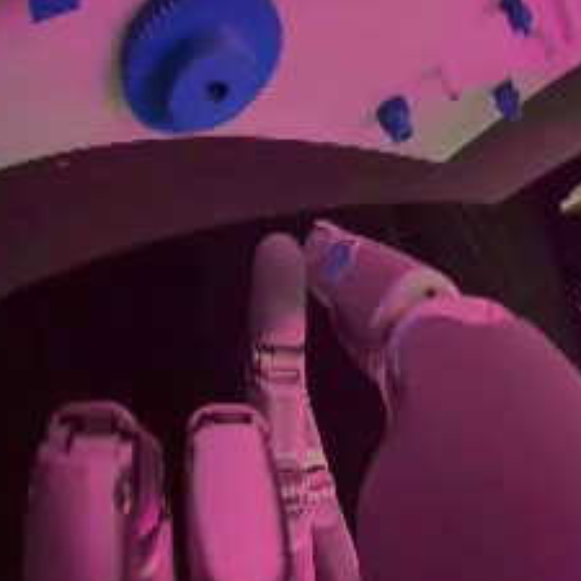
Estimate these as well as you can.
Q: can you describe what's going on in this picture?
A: a robot hand with jointed fingers is reaching toward a pale board that has a round blue gear and a few smaller blue pieces on it. the whole picture has a strong pink tint, and the area beneath the hand is very dark.
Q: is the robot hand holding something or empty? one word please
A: empty
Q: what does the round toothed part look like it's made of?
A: it looks like it's made of plastic.
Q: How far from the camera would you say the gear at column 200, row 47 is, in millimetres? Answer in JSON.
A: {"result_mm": 114}
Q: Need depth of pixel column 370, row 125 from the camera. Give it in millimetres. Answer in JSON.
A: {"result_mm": 241}
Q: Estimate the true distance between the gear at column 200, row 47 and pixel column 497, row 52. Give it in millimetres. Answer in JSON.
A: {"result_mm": 199}
